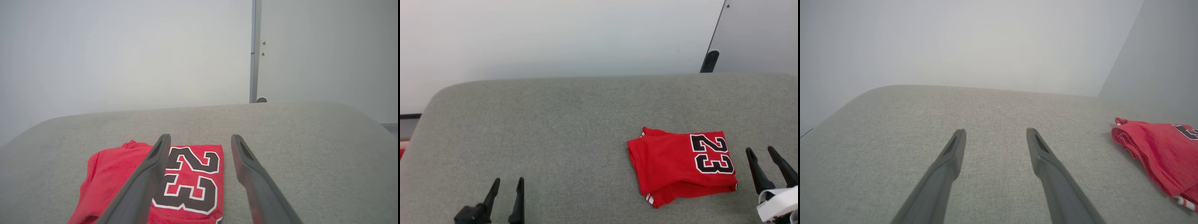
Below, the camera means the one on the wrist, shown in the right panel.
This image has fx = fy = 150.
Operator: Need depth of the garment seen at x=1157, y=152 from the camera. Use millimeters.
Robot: 227 millimeters
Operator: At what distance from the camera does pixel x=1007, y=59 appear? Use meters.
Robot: 0.611 meters
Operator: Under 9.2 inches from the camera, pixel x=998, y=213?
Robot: yes
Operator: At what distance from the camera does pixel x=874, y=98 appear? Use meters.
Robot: 0.369 meters
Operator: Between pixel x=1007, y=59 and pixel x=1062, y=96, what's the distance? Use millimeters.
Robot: 274 millimeters
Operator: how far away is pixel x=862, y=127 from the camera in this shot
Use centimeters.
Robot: 26.8 centimeters
